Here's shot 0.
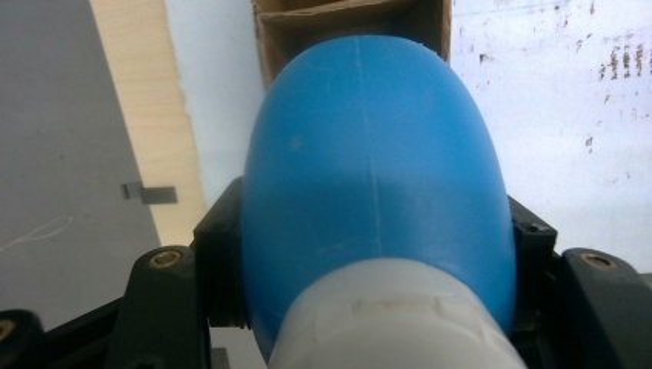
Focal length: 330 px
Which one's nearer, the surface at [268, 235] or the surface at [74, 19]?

The surface at [268, 235].

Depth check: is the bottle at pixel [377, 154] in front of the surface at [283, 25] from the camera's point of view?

Yes.

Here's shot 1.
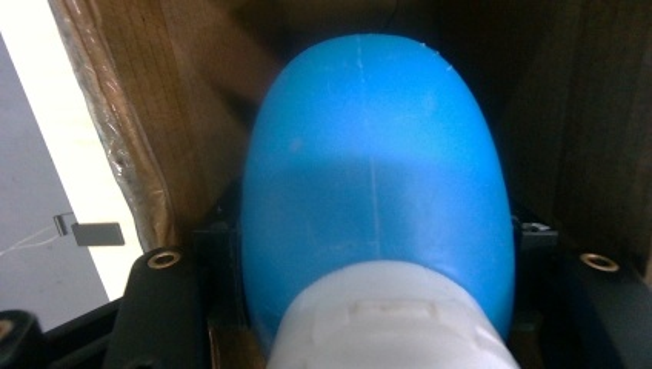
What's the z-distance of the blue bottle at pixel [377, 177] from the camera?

6.8 centimetres.

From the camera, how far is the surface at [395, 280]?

6.0 centimetres.

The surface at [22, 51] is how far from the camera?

24.5 centimetres.

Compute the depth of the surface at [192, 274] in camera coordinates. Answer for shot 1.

6.8 centimetres.

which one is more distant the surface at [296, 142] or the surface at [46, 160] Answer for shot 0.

The surface at [46, 160].

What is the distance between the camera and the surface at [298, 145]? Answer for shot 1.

7.3 centimetres.

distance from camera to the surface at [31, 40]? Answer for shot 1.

24.1 centimetres.

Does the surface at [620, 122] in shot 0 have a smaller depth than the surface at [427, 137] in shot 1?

No.

